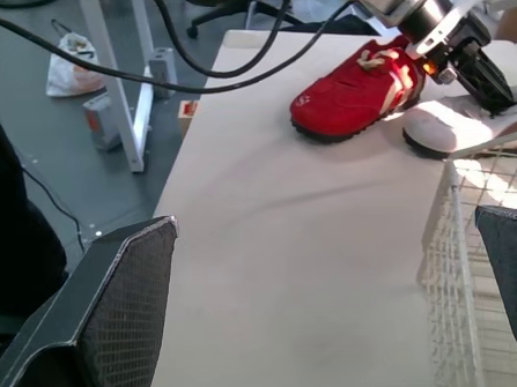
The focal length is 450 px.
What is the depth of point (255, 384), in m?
0.26
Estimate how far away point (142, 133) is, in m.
1.38
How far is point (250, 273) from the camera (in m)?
0.32
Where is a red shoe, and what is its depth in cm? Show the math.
Location: (379, 82)
Endpoints: (292, 123), (413, 62)
Span in pixels = sqrt((413 - 292)**2 + (123 - 62)**2) = 136 px
Physical span ~ 13.2 cm
Depth = focal length * physical span / span in pixels = 450 * 13.2 / 136 = 43.7 cm
